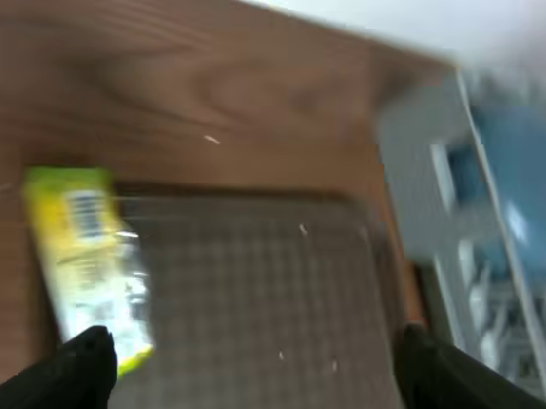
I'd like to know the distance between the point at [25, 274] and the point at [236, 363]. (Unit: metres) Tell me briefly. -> 0.154m or so.
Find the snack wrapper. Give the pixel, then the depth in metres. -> [91, 271], 0.227m
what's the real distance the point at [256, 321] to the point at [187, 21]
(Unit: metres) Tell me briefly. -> It comes to 0.266m.
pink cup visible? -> no
